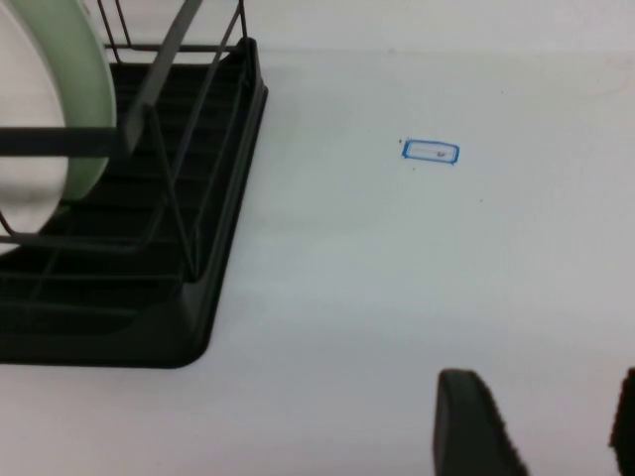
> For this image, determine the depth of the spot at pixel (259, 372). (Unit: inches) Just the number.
11.4
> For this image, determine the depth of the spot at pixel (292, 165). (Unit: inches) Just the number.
16.2
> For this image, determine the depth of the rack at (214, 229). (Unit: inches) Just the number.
13.1
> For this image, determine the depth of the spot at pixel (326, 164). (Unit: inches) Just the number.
16.2
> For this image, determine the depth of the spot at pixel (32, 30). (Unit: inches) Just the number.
11.2
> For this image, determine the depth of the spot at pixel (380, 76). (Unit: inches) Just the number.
19.5
